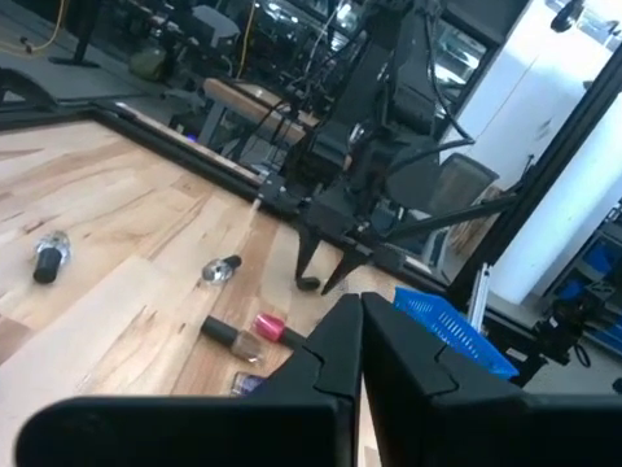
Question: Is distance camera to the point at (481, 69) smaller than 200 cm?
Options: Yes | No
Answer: No

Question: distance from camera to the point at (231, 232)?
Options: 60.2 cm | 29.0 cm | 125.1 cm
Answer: 60.2 cm

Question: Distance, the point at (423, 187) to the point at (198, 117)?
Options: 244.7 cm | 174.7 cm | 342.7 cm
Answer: 244.7 cm

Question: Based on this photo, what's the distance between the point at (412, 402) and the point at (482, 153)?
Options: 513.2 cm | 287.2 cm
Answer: 513.2 cm

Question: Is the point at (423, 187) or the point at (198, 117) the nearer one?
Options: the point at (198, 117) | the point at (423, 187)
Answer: the point at (423, 187)

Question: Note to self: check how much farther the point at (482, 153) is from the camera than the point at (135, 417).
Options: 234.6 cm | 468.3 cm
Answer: 468.3 cm

